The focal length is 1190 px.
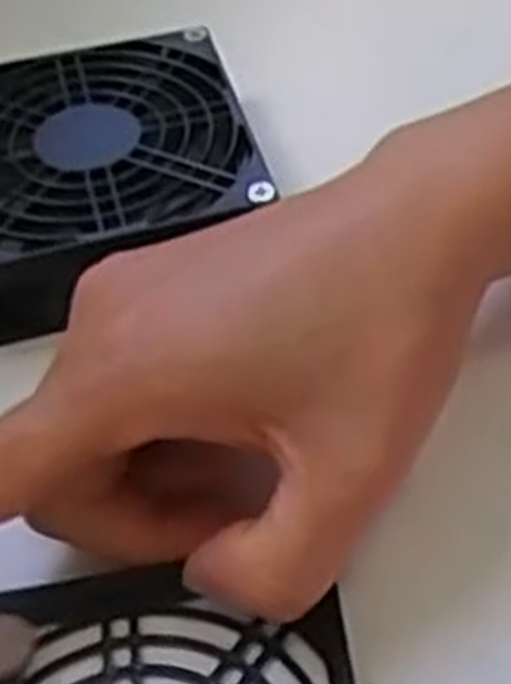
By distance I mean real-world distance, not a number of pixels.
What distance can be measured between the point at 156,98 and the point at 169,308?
13.0cm

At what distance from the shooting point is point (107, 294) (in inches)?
10.28

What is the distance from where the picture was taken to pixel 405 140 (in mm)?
292

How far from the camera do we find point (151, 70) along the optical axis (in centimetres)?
36.9

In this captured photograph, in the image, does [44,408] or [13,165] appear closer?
[44,408]

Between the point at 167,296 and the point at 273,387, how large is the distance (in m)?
0.029

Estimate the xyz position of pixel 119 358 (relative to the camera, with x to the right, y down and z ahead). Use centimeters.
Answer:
(-2.7, 0.3, 24.6)

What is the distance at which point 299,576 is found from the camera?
25.0 centimetres

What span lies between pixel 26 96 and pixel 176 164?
59 mm

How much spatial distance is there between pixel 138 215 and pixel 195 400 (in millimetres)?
93

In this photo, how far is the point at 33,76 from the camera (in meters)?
0.373

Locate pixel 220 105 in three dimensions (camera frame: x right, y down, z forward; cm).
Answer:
(-1.1, -7.1, 35.6)

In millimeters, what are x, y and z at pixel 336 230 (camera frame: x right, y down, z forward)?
(18, -25, 261)

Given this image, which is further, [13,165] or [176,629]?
[13,165]

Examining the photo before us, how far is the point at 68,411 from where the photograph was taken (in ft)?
0.811

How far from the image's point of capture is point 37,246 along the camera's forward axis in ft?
1.050

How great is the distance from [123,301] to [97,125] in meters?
0.113

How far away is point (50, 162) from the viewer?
0.343 meters

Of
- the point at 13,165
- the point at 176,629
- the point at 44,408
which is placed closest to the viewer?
the point at 44,408

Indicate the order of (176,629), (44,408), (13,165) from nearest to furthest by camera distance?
(44,408) → (176,629) → (13,165)

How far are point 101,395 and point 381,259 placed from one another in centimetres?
6.6

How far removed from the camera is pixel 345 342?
25.1 centimetres
